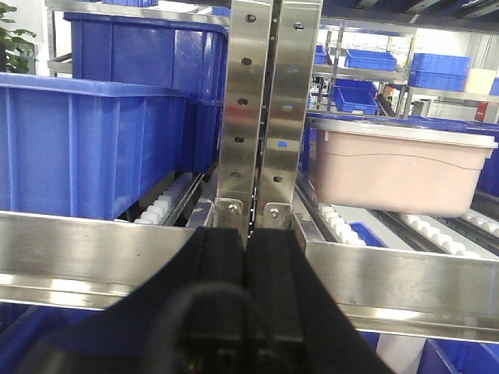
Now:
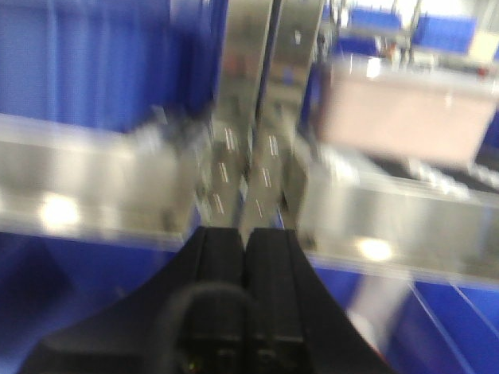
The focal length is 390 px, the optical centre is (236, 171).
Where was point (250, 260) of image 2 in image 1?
on the gripper
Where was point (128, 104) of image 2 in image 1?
[136, 178]
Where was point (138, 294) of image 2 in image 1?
on the gripper
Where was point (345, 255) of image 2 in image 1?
hidden
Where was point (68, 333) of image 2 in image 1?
on the gripper
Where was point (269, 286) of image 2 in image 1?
on the gripper
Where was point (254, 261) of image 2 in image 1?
on the gripper
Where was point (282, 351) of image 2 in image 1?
on the gripper
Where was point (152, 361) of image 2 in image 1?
on the gripper
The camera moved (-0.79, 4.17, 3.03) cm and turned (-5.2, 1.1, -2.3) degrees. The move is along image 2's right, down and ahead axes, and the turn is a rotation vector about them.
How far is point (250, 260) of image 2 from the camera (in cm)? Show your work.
In image 1: it moves with the camera, so can't triangulate
Depth: about 9.8 cm
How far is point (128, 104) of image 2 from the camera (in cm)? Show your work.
In image 1: (136, 178)
Lens distortion: small
Without the rotation = (136, 178) rotated by (5.2, -1.1, 2.3) degrees = (128, 138)
Shift in y = 138 - 104 = 34 px
Pixels from centre = 138 - 171 = -33 px
Depth = (focal length * move down - pixels from centre * move ahead) / shift = (390 * 4.17 - (-33) * 3.03) / 34 = (1626.3 - (-99.99)) / 34 = 1726.29 / 34 = 50.8 cm
